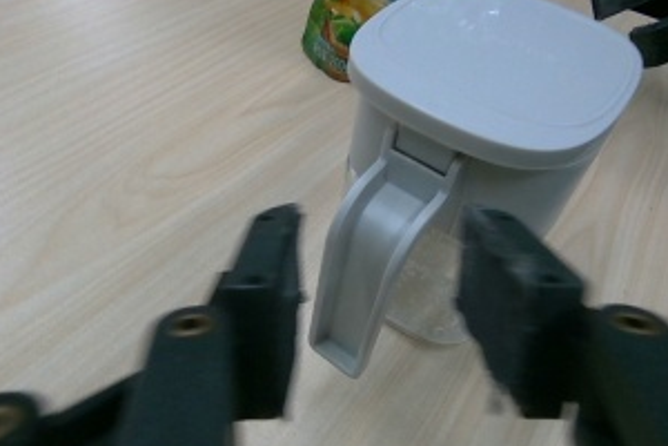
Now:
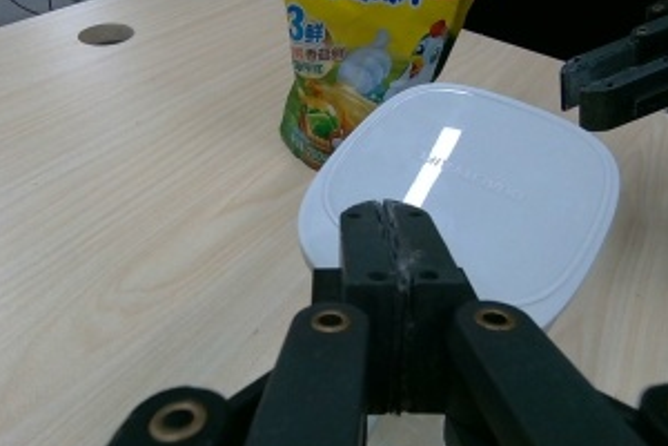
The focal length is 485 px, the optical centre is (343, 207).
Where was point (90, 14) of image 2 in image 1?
out of view
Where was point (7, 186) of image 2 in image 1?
[31, 79]
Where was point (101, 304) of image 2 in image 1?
[128, 187]
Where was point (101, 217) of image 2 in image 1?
[125, 112]
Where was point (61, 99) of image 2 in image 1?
[80, 4]
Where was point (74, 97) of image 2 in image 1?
[93, 2]
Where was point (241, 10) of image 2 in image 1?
out of view
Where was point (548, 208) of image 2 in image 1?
[587, 61]
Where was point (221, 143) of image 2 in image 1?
[242, 52]
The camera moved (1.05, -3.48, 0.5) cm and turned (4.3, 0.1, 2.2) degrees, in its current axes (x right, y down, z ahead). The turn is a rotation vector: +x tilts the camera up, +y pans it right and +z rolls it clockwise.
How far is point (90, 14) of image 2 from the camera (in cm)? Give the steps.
Same point in image 1: out of view, so can't triangulate
Depth by eye ~ 47.6 cm
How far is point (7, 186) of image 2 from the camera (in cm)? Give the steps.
Same point in image 1: (31, 79)
Lens distortion: small
Corrected for the turn = (31, 79) rotated by (-4.3, -0.1, -2.2) degrees = (31, 129)
Shift in y = 129 - 186 = -57 px
Pixels from centre = 129 - 207 = -78 px
Depth = (focal length * move down - pixels from centre * move ahead) / shift = (485 * (-3.48) - (-78) * 0.5) / (-57) = (-1687.8 - (-39)) / (-57) = -1648.8 / (-57) = 28.9 cm
